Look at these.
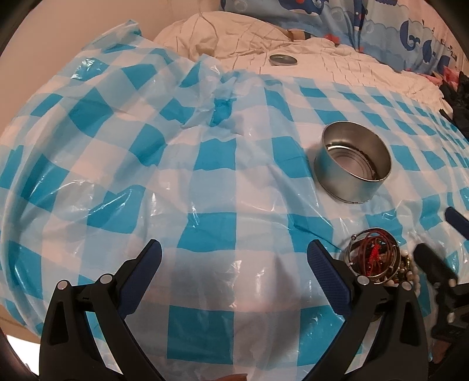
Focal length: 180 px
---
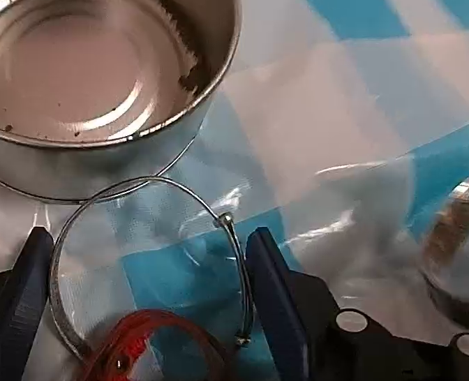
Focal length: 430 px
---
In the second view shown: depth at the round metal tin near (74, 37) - 14.3 centimeters
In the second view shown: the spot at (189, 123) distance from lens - 11.0 centimeters
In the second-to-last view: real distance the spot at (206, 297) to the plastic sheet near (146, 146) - 19.5 centimeters
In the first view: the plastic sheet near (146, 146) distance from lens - 21.8 centimeters
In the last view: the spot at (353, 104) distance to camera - 16.4 centimeters
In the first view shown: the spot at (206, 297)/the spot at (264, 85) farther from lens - The spot at (264, 85)
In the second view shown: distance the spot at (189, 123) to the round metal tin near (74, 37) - 6.9 centimeters
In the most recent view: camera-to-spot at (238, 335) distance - 12.9 centimeters
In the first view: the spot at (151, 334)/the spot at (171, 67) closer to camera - The spot at (151, 334)
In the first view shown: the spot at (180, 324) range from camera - 11.5 centimeters
